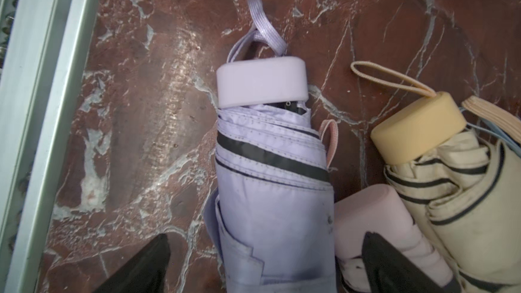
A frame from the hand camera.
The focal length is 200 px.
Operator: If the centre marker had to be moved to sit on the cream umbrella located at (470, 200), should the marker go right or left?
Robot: Right
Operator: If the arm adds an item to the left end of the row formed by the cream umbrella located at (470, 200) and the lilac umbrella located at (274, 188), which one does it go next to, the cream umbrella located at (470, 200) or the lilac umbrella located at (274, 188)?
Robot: The lilac umbrella
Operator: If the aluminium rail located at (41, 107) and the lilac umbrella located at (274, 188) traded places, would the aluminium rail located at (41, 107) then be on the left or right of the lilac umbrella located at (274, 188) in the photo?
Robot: Right
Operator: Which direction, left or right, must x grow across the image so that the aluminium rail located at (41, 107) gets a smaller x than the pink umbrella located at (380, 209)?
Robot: Right
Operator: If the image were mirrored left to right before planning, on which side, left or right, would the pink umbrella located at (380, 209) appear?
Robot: Left
